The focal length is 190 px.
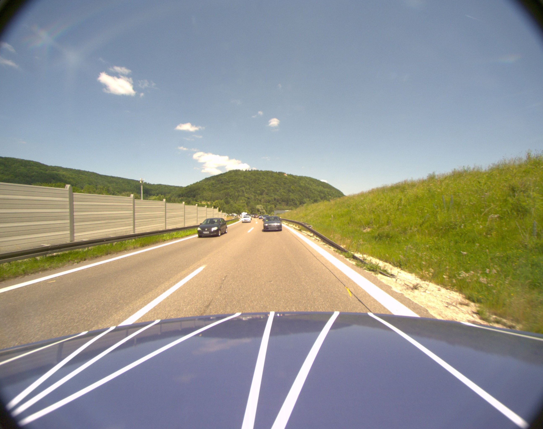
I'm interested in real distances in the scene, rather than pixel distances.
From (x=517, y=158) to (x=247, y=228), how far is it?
22.6m

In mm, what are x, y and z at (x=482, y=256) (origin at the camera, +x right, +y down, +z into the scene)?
(5722, 1072, 5192)

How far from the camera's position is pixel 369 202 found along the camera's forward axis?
17760 mm

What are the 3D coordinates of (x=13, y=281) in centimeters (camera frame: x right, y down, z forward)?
(-706, 175, 520)

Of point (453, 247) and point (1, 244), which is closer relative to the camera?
point (453, 247)

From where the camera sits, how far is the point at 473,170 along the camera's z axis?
13868 mm

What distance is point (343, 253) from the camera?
6.91 metres

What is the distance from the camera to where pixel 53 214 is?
324 inches

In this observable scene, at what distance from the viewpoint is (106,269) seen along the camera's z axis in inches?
257

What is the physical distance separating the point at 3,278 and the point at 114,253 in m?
3.43

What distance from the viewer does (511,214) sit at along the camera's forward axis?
5947mm

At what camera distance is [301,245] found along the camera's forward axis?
390 inches

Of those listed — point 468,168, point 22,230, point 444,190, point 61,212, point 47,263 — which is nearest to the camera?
point 47,263

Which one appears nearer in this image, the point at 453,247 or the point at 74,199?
the point at 453,247

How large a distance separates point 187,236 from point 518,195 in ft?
59.3

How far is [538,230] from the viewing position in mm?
5156

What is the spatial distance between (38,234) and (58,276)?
368 cm

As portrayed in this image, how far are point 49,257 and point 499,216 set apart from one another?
15.1 metres

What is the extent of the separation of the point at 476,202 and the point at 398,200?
5.25 meters

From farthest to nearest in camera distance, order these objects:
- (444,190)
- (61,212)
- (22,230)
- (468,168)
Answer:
(468,168) → (444,190) → (61,212) → (22,230)

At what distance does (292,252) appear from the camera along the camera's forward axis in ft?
26.8

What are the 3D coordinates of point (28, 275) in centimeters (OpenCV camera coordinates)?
(-712, 171, 555)

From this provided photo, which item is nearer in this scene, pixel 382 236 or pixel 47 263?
pixel 47 263
